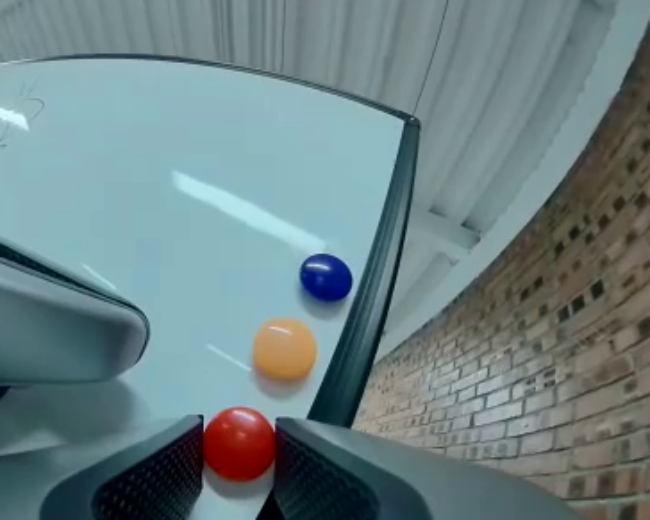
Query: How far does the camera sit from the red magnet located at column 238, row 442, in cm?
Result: 9.4 centimetres
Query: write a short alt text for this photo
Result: a robot gripper reaches in at a whiteboard with a few colorful round magnets on it, next to a brick wall.
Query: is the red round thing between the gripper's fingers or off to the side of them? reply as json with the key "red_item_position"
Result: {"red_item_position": "between the fingers"}
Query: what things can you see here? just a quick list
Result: whiteboard, round magnets, gripper, brick wall, ceiling
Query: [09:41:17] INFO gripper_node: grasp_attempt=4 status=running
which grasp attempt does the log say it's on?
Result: the log says it's on grasp attempt 4.
